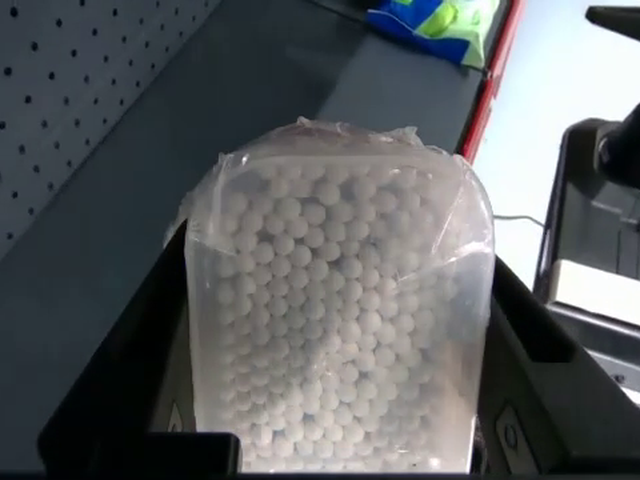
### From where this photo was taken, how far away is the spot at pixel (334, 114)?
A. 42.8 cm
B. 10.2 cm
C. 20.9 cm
A

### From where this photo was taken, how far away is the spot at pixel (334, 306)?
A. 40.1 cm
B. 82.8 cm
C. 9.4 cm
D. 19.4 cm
C

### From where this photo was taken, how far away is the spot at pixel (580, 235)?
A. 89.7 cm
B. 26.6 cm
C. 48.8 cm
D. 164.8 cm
C

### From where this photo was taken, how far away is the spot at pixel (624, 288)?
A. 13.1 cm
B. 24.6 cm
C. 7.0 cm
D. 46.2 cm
D

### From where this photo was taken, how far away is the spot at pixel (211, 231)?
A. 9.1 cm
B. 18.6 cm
A

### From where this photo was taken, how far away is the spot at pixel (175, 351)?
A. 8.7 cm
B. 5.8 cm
A

